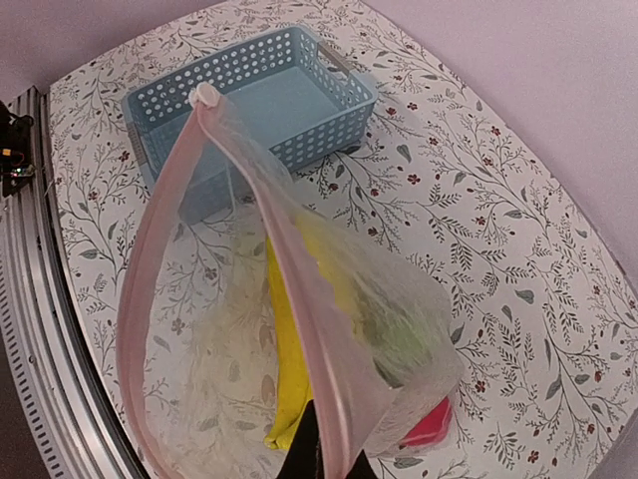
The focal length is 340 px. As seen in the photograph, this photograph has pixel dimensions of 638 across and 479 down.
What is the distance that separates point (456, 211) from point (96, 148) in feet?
1.82

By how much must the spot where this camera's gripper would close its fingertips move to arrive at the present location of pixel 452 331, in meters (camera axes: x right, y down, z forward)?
(0.151, 0.057, 0.269)

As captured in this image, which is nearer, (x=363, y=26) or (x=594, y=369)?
(x=594, y=369)

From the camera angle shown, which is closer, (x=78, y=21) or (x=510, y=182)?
(x=510, y=182)

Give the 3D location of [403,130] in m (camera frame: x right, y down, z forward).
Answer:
(0.123, -0.158, 0.477)

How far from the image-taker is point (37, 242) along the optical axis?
1.282 feet

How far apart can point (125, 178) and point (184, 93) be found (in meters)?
0.15

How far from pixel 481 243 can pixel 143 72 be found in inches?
25.31

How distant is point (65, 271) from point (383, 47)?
25.47 inches

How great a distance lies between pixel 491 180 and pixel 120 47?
77.2 cm

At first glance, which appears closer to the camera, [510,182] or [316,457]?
[316,457]

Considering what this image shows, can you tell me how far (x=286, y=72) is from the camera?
20.33 inches

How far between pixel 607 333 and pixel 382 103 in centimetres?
49.5

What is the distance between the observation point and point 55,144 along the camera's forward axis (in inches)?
18.18

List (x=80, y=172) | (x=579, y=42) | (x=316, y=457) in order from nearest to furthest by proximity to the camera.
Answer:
(x=316, y=457)
(x=579, y=42)
(x=80, y=172)

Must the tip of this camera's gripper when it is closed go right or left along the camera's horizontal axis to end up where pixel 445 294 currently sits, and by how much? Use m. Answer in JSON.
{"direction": "right", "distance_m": 0.144}

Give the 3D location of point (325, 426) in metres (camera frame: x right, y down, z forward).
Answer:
(0.001, 0.047, 0.075)

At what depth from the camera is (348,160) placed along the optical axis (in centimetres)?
45.1

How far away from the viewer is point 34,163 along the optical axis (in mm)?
442

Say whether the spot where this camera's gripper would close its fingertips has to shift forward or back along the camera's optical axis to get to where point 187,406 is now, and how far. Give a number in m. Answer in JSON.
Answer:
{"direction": "forward", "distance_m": 0.237}

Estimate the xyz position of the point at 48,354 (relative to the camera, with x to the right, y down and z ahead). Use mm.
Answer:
(-355, 153, 326)

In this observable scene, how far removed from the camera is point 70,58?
1.824ft

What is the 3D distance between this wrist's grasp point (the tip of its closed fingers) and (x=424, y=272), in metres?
0.31

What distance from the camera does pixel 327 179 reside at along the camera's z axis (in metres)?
0.44

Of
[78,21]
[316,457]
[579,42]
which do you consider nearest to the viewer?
[316,457]

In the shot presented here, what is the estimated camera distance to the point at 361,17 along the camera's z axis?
1.994 ft

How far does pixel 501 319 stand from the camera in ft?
1.21
